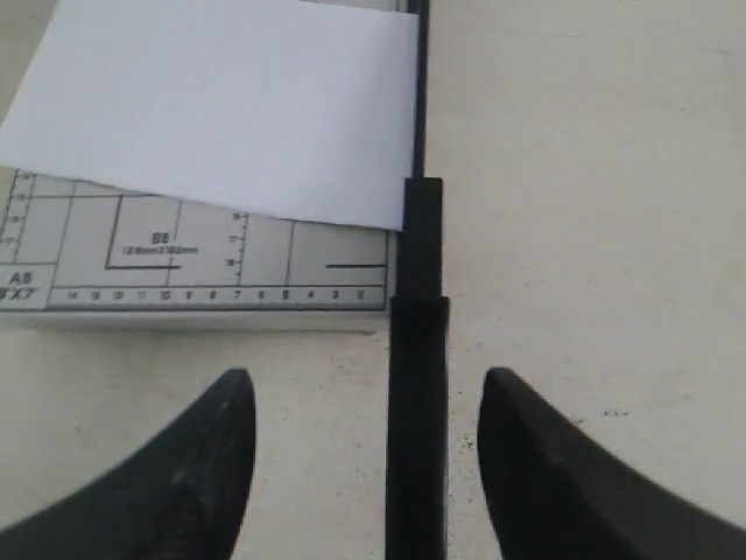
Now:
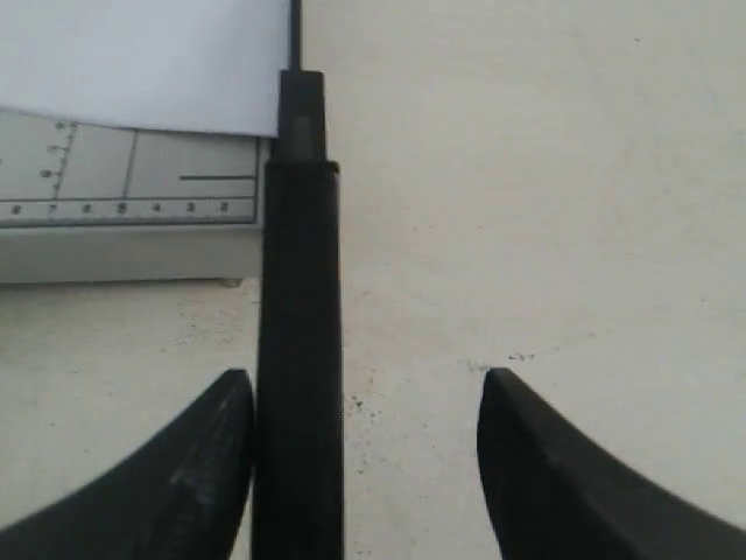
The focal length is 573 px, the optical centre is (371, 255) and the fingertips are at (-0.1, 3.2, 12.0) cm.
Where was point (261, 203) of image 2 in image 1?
[389, 293]
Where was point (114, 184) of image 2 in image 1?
[279, 272]
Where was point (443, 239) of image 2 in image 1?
[551, 295]
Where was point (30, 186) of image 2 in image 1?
[220, 273]
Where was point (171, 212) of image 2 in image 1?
[322, 299]
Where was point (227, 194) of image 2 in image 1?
[363, 282]
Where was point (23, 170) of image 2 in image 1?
[213, 259]
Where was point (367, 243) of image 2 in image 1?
[481, 296]
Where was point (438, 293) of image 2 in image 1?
[543, 348]
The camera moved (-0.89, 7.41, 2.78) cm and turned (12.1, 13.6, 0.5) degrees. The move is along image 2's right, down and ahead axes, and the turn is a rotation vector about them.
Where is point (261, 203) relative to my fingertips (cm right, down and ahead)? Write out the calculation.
Same point in image 1: (389, 293)
Lens distortion: small
With the camera's turn undone = (389, 293) rotated by (-12.1, -13.6, -0.5) degrees = (250, 421)
Shift in y = 421 - 203 = 218 px
Pixels from centre = 421 - 255 = 166 px
Depth = (focal length · move down - pixels from centre · move ahead) / shift = (573 · 7.41 - 166 · 2.78) / 218 = (4245.93 - 461.48) / 218 = 3784.45 / 218 = 17.4 cm
Right of the camera = (x - centre x) · depth / focal length = (261 - 371) · 17.4 / 573 = -3.3 cm
Down from the camera = (y - centre y) · depth / focal length = (203 - 255) · 17.4 / 573 = -1.6 cm
From the fingertips = (right, down, depth) - fingertips = (-3.3, -1.6, 17.4) - (-0.1, 3.2, 12.0) = (-3.2, -4.8, 5.4) cm
Would the fingertips close on that exact spot? no
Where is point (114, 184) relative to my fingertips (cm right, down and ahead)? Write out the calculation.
Same point in image 1: (279, 272)
Lens distortion: small
With the camera's turn undone = (279, 272) rotated by (-12.1, -13.6, -0.5) degrees = (126, 404)
Shift in y = 404 - 184 = 220 px
Pixels from centre = 404 - 255 = 149 px
Depth = (focal length · move down - pixels from centre · move ahead) / shift = (573 · 7.41 - 149 · 2.78) / 220 = (4245.93 - 414.22) / 220 = 3831.71 / 220 = 17.4 cm
Right of the camera = (x - centre x) · depth / focal length = (114 - 371) · 17.4 / 573 = -7.8 cm
Down from the camera = (y - centre y) · depth / focal length = (184 - 255) · 17.4 / 573 = -2.2 cm
From the fingertips = (right, down, depth) - fingertips = (-7.8, -2.2, 17.4) - (-0.1, 3.2, 12.0) = (-7.7, -5.4, 5.4) cm
Would the fingertips close on that exact spot? no
